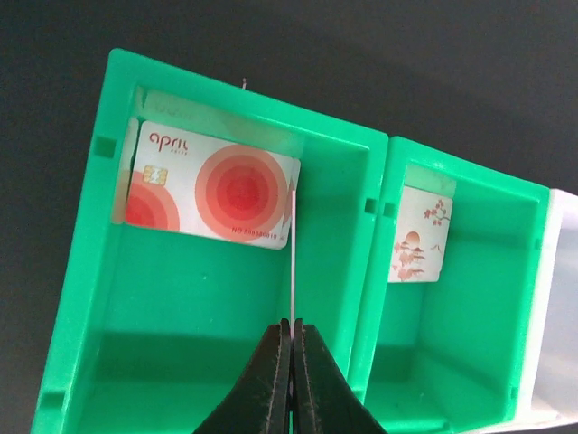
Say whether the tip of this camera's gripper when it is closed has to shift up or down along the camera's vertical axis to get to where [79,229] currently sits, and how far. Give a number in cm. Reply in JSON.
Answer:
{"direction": "up", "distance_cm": 3.0}

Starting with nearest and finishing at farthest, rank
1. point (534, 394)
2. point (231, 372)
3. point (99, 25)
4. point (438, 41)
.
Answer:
point (99, 25), point (231, 372), point (438, 41), point (534, 394)

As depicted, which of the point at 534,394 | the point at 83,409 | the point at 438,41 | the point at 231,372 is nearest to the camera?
the point at 83,409

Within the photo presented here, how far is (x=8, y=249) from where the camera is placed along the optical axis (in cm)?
17.8

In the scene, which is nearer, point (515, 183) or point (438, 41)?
point (515, 183)

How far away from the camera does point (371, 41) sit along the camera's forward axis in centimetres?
25.1

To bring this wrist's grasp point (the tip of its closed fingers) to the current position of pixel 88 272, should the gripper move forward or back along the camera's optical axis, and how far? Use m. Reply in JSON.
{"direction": "forward", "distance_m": 0.028}

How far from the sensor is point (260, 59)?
8.68 inches

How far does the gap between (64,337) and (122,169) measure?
2.51 inches

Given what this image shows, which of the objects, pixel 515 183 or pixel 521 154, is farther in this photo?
pixel 521 154

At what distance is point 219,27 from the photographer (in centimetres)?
21.0

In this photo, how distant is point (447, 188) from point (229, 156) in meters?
0.13

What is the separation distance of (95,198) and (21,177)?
89 mm

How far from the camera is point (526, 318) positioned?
0.20 meters

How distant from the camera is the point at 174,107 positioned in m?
0.15

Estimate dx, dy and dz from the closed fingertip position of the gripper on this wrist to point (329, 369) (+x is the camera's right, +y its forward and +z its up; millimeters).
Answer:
(7, -29, 5)

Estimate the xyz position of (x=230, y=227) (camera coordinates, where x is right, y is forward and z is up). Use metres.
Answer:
(-0.032, 0.195, -0.004)

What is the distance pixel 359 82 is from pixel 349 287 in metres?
0.16

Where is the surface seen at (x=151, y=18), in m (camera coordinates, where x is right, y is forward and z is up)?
(-0.078, 0.197, 0.113)

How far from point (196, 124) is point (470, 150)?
0.745 feet

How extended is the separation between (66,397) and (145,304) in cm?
7.8

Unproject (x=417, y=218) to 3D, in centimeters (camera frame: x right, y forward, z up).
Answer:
(8.8, 24.5, 0.1)

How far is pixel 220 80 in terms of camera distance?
212 mm

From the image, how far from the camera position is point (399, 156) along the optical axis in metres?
0.16

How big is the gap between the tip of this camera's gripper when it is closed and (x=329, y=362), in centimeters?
2.7

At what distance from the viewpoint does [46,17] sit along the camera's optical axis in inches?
7.07
